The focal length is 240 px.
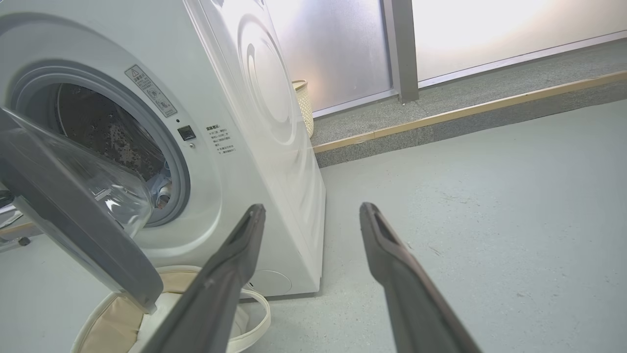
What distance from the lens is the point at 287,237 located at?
46.5 centimetres

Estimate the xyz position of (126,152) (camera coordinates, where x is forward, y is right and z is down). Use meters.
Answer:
(0.672, -0.527, -0.061)

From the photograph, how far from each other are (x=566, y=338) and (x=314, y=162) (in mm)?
674

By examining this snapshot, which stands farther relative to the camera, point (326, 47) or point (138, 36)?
point (326, 47)

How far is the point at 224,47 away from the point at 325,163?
0.705 metres

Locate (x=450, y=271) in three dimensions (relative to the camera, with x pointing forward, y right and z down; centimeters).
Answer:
(54.6, 31.9, 22.6)

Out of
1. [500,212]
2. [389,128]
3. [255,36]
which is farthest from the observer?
[389,128]

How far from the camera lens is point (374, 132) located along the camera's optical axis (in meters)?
0.949

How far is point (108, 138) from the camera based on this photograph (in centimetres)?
64.6

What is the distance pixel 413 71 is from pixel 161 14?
986 millimetres

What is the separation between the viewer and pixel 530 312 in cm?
43.9

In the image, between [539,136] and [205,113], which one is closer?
[205,113]

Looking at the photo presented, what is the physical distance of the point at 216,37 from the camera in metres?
0.327

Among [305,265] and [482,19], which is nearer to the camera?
[305,265]

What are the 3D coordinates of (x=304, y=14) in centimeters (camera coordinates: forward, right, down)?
(101.6, -3.0, -67.7)

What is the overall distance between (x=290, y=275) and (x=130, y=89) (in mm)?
448

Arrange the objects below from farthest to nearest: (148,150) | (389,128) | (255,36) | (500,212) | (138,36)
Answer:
1. (389,128)
2. (148,150)
3. (500,212)
4. (255,36)
5. (138,36)

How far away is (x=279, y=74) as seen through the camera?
1.928 ft

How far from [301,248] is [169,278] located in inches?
11.21

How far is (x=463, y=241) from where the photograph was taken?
0.590 m

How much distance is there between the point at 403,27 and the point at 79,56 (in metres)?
1.010

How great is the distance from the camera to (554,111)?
0.850m

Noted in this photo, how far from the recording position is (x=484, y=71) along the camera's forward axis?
1035 millimetres
